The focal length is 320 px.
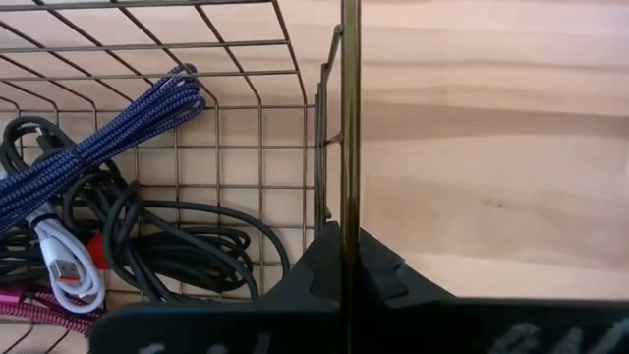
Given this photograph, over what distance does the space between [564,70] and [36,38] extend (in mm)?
348

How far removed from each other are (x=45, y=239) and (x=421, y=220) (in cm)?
22.8

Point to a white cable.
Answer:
(62, 258)

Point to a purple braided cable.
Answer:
[109, 139]

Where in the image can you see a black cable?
(188, 250)

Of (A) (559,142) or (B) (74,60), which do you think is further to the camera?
(B) (74,60)

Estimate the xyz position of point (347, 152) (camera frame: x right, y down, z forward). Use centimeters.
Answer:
(0.9, -0.6, 7.9)

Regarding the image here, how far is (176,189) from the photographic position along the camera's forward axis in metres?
0.22

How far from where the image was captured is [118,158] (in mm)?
221

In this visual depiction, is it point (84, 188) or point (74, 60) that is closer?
point (84, 188)

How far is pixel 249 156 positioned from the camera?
21.2 centimetres

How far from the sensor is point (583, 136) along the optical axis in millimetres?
191

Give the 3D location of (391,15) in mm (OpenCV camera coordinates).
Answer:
(50, -102, 199)

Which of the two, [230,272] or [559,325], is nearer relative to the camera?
[559,325]

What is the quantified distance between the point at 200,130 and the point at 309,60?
86mm

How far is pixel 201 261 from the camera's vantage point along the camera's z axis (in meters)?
0.20

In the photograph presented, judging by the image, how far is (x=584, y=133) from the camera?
0.627ft

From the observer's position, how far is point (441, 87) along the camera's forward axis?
0.20 metres

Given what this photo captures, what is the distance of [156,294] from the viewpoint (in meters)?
0.19

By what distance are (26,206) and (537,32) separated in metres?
0.32
